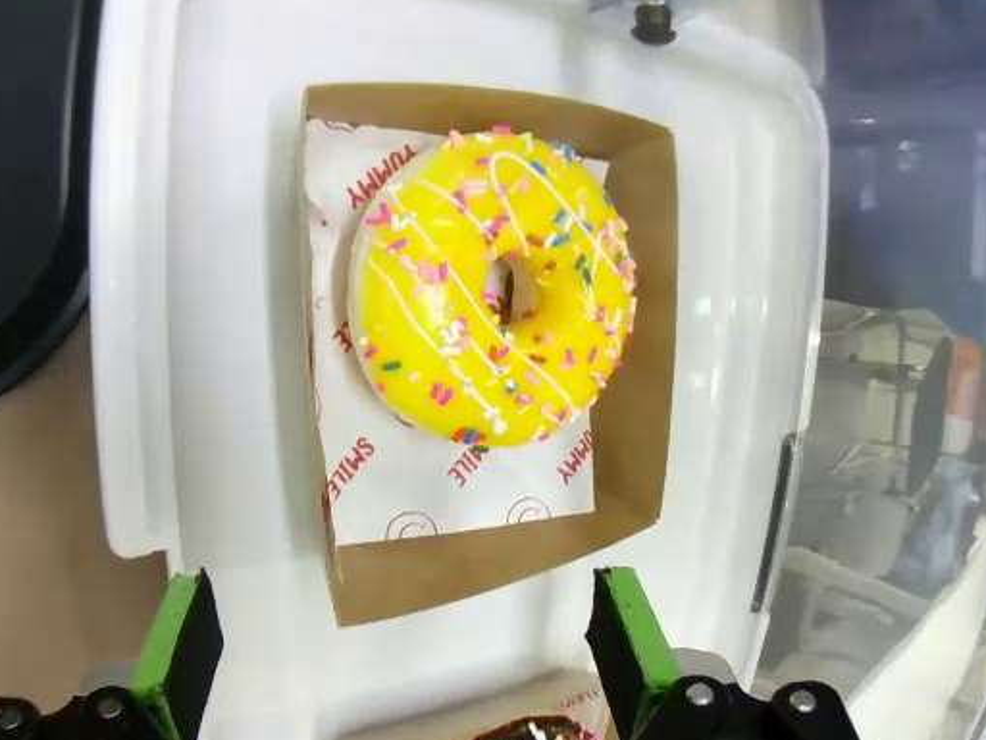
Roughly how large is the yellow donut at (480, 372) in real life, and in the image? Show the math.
Real span ≈ 8.9 cm
Edges: (492, 132), (492, 444)
Span in pixels = 444 − 132 = 312 px
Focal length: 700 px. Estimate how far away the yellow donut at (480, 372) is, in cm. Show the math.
Distance = focal length × real span ÷ span in pixels = 700 × 8.9 ÷ 312 = 20.0 cm
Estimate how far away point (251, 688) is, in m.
0.21
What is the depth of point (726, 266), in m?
0.30
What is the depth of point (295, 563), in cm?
21.1
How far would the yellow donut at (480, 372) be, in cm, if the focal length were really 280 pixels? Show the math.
Distance = focal length × real span ÷ span in pixels = 280 × 8.9 ÷ 312 = 8.0 cm
